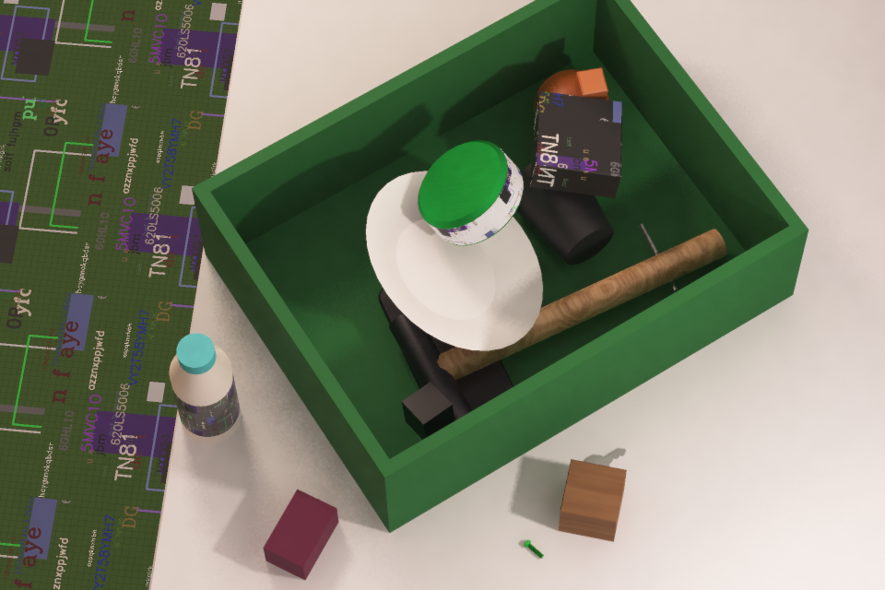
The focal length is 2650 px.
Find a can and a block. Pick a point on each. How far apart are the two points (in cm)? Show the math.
Can: pixel (470, 193), depth ≈ 214.3 cm
Block: pixel (428, 410), depth ≈ 211.7 cm
Offset across the image ≈ 17.8 cm
Depth offset = 214.3 − 211.7 = 2.6 cm
Straight-line distance = √(offset across the image² + depth offset²) = √(17.8² + 2.6²) = 18.0 cm
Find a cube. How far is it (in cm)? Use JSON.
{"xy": [591, 84], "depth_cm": 222.5}
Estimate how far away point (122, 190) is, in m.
3.275
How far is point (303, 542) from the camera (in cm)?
211.1
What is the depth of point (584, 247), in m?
2.212
